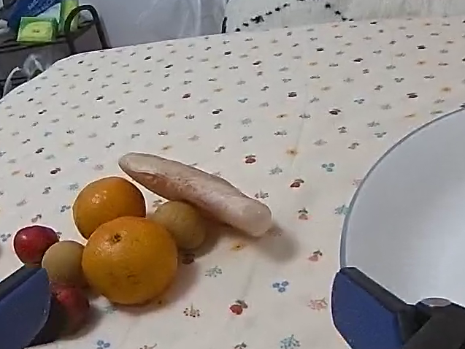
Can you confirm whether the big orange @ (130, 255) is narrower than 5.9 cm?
Yes
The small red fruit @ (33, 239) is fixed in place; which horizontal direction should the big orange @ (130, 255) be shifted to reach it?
Left
